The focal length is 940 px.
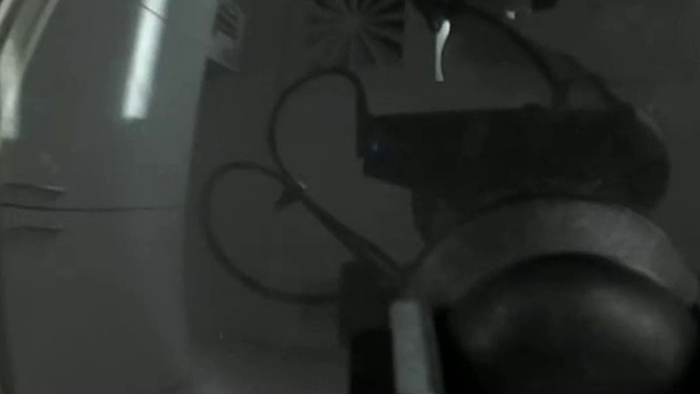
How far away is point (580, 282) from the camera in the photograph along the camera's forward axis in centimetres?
15.3

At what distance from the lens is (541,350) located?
0.152m

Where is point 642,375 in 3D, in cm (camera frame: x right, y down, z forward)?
(4.8, 2.9, 15.0)

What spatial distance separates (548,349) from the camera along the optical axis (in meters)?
0.152

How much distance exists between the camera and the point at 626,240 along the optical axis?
6.44 inches

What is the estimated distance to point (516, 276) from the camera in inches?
6.11

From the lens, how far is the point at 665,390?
0.494 feet

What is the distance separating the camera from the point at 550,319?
15.2 centimetres

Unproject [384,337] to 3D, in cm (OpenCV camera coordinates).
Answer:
(0.6, 2.3, 15.4)

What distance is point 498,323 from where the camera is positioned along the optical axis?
15.3 centimetres

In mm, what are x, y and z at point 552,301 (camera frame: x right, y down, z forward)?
(33, 17, 152)

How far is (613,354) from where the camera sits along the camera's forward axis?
150 millimetres
